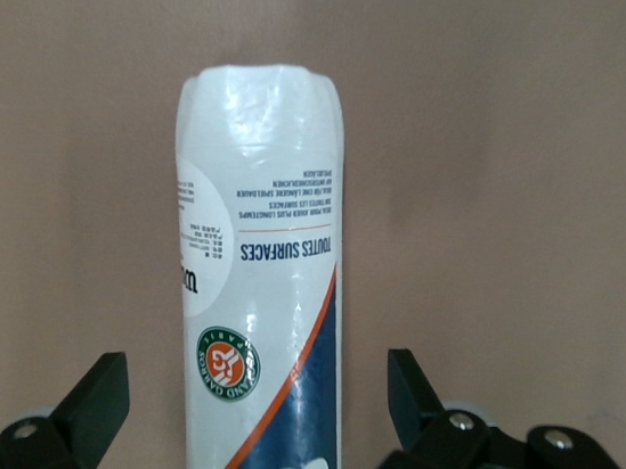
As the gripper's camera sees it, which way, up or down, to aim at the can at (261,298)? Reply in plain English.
Up, as the camera sees it.

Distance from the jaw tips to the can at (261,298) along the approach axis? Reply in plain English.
Close to 0.3 inches.

